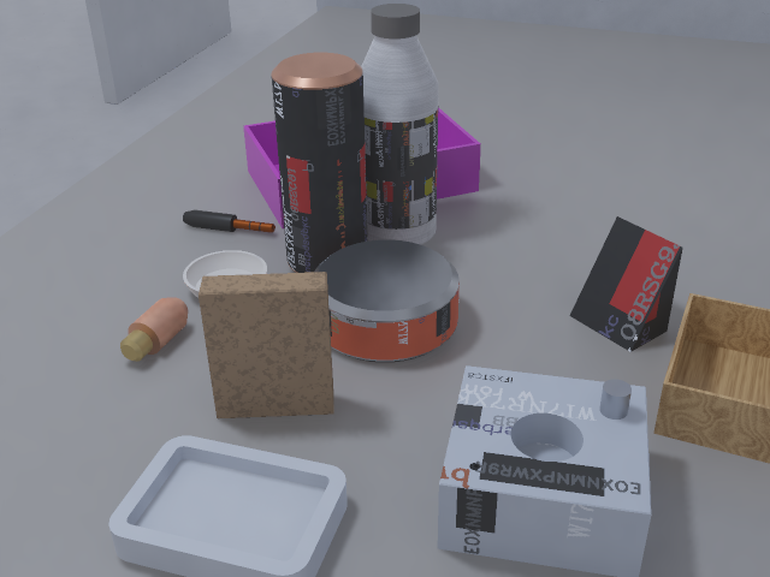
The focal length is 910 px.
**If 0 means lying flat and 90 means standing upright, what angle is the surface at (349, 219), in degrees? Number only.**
90

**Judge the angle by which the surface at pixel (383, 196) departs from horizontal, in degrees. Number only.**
90

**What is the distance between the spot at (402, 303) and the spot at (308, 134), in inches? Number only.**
4.5

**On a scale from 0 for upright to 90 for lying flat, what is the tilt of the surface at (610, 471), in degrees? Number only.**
90

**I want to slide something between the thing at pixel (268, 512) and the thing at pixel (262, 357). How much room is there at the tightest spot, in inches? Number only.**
1.2

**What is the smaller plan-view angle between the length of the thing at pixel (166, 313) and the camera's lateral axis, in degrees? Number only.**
67

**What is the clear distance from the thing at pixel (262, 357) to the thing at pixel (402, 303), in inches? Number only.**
1.2

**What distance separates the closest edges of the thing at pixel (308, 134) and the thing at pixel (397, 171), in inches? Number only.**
0.4

